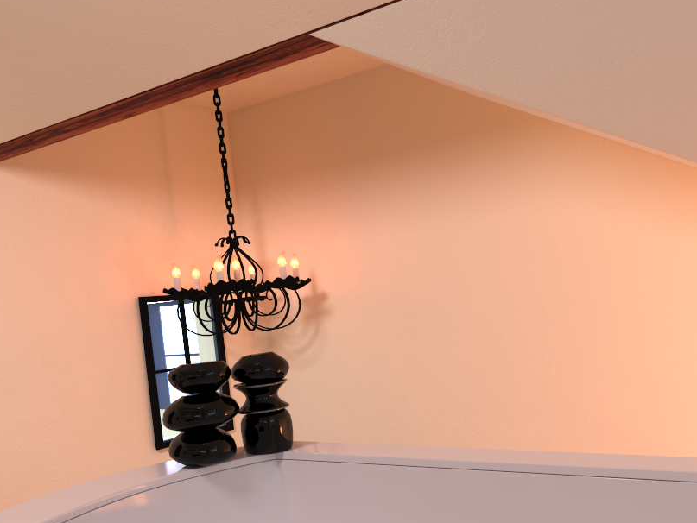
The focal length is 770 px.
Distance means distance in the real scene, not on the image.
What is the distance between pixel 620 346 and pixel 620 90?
1.36 meters

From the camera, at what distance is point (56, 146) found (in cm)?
293

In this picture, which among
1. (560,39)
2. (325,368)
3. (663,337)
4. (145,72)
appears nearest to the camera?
(560,39)

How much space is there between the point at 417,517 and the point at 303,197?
7.37ft

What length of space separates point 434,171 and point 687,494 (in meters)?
2.10

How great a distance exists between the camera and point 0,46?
202 centimetres

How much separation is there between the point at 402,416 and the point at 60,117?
178 centimetres

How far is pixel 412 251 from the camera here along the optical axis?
3.14 m

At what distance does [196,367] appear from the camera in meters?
1.47

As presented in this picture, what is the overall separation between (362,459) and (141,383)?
1871 mm

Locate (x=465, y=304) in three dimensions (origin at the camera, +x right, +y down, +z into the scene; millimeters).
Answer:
(457, 169, 3008)

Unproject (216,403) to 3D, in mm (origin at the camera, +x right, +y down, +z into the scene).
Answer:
(-256, 275, 1463)

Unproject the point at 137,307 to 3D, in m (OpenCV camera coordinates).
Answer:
(-0.87, 0.19, 3.12)

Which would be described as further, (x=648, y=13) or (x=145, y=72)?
(x=145, y=72)

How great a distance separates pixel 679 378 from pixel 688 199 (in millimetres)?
593

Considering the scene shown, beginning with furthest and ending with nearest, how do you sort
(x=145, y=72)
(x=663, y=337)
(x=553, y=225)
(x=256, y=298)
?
(x=256, y=298)
(x=553, y=225)
(x=663, y=337)
(x=145, y=72)

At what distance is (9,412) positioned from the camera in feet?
8.57

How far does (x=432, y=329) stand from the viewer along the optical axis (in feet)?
10.2

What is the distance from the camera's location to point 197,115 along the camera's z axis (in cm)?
358

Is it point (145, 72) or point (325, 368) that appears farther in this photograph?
point (325, 368)

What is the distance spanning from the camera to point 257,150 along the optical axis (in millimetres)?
3622

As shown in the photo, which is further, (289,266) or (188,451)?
(289,266)

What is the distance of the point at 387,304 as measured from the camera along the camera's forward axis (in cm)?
321
